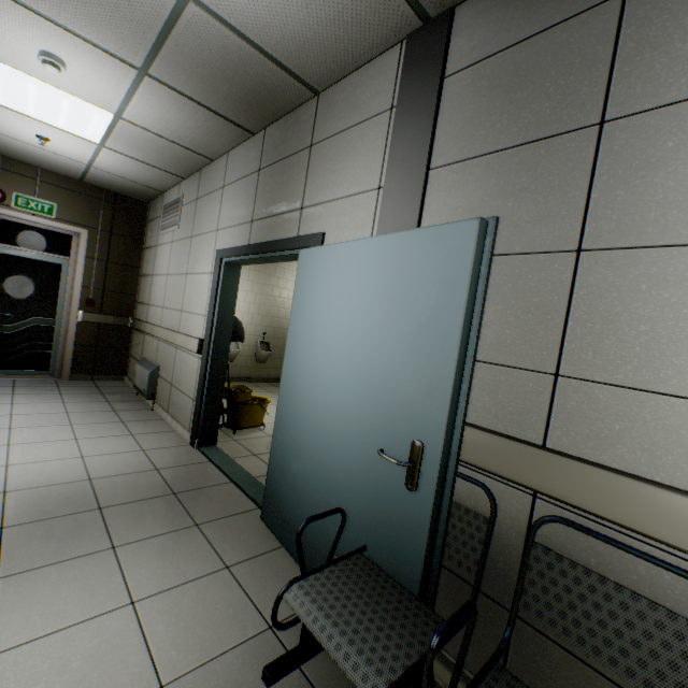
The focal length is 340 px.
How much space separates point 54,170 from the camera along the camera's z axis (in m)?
5.29

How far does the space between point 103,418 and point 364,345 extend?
13.2ft

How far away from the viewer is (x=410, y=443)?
1.56 meters

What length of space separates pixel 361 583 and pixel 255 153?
3.60m

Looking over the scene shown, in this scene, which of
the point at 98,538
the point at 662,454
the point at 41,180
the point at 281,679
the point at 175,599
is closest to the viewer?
the point at 662,454

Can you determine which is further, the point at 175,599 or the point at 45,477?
the point at 45,477

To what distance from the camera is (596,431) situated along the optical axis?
1240 mm

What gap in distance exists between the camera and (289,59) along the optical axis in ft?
7.72

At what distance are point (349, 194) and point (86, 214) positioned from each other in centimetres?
561

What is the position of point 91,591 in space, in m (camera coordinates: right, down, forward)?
(-1.29, 1.27, 1.76)

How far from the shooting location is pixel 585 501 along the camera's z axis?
3.96 feet

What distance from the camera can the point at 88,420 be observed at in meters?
4.11

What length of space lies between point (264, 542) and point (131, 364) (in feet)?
16.8

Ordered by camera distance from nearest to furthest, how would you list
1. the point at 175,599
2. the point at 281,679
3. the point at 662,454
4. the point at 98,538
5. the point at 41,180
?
1. the point at 662,454
2. the point at 281,679
3. the point at 175,599
4. the point at 98,538
5. the point at 41,180

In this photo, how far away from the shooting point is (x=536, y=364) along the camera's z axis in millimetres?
1399

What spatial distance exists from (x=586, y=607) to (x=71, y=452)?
157 inches

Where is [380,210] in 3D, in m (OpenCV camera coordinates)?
(0.22, -0.80, 2.06)

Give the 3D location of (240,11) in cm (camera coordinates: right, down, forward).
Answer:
(-61, -197, 204)

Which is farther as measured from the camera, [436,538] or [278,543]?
[278,543]

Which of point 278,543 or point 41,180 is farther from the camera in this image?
point 41,180

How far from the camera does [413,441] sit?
1.53m

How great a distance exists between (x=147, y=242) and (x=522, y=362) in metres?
6.58

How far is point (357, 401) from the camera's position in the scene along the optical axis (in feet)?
6.12
